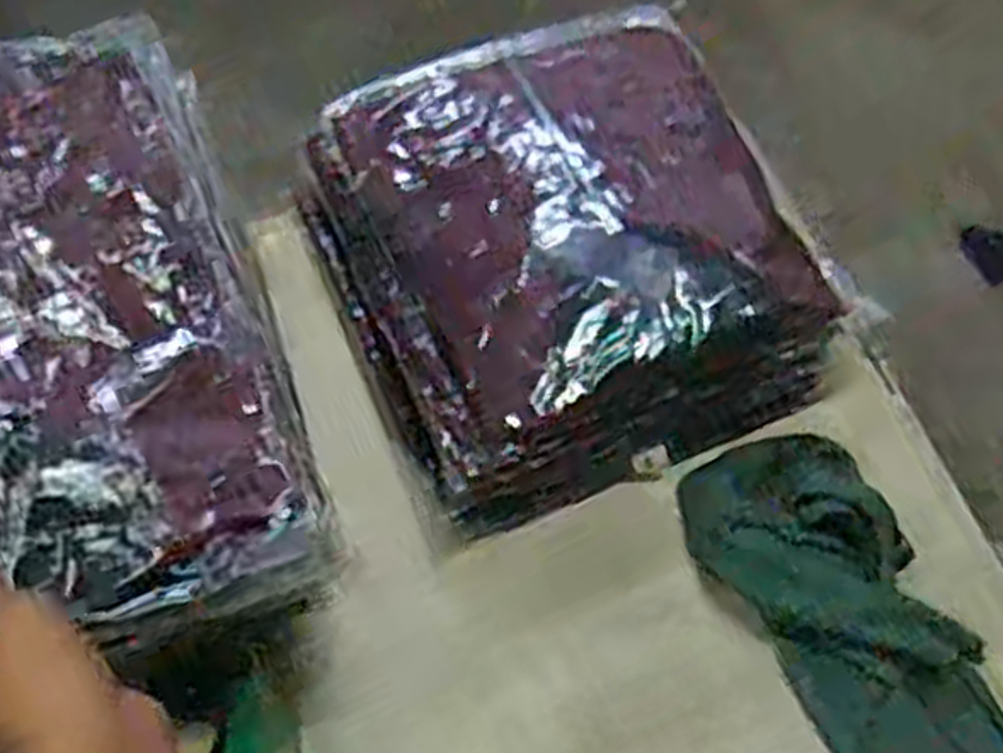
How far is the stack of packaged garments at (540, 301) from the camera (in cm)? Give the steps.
Edges: (480, 45), (659, 474)
Actual span ≈ 33.2 cm
Span in the image = √((659 - 480)² + (474 - 45)²) = 465 px
Focal length ≈ 1160 px
Distance from the camera = focal length · actual span / span in the image = 1160 · 33.2 / 465 = 82.8 cm
